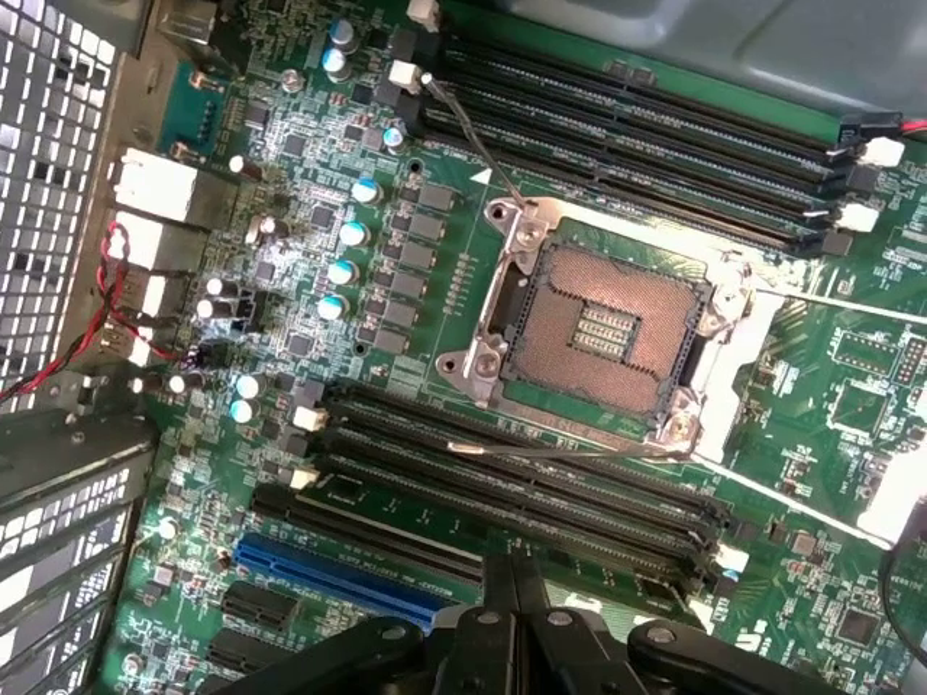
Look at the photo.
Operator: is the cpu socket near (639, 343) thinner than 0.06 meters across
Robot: nope
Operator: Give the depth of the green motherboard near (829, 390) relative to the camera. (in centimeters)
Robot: 19.6 centimeters
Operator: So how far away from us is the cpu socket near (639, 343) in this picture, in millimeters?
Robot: 197 millimeters
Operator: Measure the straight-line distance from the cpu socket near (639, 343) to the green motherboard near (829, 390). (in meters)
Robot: 0.068 meters
